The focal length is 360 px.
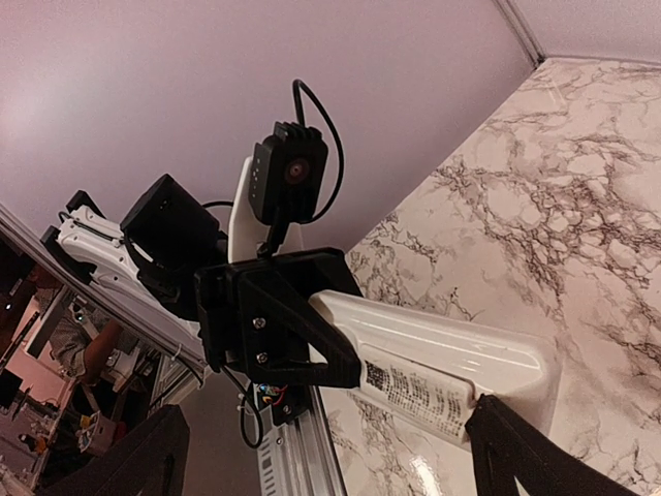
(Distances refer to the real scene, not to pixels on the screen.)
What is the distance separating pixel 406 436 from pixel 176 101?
1.974ft

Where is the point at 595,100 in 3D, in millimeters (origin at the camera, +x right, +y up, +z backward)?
(407, 216, -393)

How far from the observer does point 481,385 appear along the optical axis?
0.316 ft

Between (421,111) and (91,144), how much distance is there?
627mm

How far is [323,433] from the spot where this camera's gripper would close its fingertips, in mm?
354

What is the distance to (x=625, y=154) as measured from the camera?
30.9 centimetres

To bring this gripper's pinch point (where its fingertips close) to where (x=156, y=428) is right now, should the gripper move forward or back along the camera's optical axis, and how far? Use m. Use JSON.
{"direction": "back", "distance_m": 0.019}

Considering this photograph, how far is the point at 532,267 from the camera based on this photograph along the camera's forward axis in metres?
0.339

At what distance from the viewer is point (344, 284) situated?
0.198 metres

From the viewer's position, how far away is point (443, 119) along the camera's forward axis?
64.9cm

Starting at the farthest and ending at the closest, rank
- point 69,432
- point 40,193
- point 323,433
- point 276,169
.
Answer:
point 69,432 → point 40,193 → point 323,433 → point 276,169

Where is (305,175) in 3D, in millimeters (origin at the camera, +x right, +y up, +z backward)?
(-9, 38, -188)

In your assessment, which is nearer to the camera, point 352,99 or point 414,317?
point 414,317

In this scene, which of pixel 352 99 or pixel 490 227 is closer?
pixel 490 227

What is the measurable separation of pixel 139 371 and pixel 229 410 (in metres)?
0.786

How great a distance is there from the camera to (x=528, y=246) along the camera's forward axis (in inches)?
14.15

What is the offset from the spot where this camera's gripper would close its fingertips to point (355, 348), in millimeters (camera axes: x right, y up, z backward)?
(12, 7, -54)

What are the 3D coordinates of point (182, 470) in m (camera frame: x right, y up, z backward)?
(-0.042, -0.067, -0.086)

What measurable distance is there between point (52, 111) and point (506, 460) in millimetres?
758

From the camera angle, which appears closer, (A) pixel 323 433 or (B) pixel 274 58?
(A) pixel 323 433

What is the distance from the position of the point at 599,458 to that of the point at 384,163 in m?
0.589

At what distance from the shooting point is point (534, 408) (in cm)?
8.5

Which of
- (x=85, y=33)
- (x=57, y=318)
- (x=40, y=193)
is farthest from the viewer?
(x=57, y=318)

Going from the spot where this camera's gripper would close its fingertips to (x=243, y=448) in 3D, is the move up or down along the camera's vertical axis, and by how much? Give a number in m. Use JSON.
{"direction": "down", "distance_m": 0.261}

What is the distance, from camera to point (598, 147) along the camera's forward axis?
1.146 ft

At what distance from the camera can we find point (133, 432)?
0.071 m
